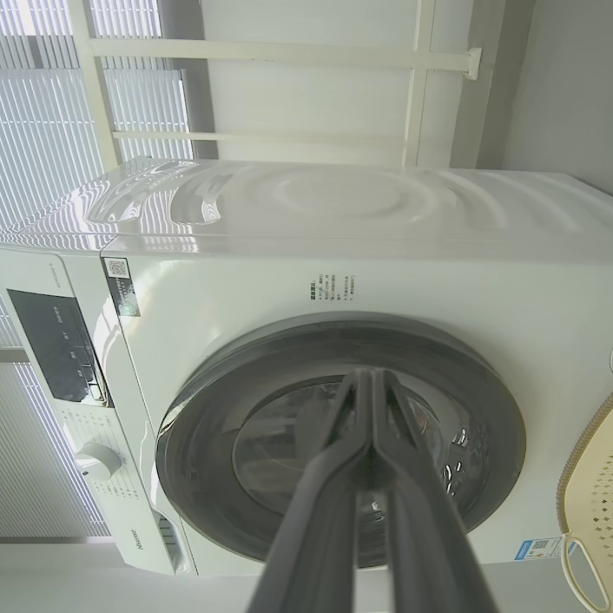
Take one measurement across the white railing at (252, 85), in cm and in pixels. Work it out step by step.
Physical span ≈ 83.0 cm
Endpoints: (84, 85), (425, 85)
Span in pixels = 425 - 84 = 341 px
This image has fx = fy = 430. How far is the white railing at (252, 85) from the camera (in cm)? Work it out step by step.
Distance = focal length · physical span / span in pixels = 430 · 83.0 / 341 = 104.7 cm
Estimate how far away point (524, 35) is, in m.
0.921
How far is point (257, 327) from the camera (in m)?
0.456
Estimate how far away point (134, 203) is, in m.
0.513
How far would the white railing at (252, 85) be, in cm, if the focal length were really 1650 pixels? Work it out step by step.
Distance = focal length · physical span / span in pixels = 1650 · 83.0 / 341 = 401.6 cm
